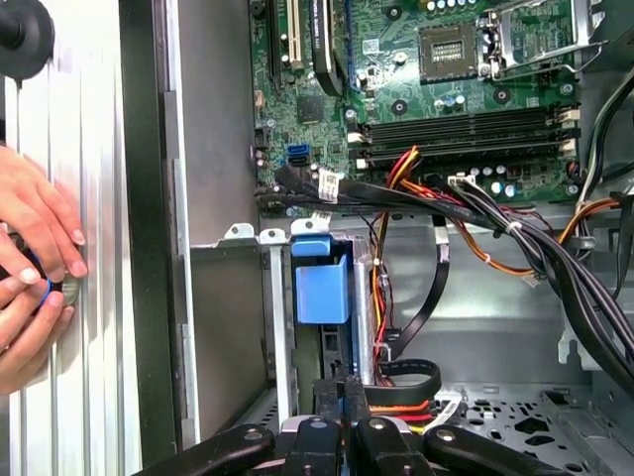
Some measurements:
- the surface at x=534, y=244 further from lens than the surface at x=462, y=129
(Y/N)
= N
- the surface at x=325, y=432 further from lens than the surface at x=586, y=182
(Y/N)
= N
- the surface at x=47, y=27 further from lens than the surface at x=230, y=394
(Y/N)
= Y
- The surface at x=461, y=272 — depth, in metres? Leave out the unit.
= 0.314
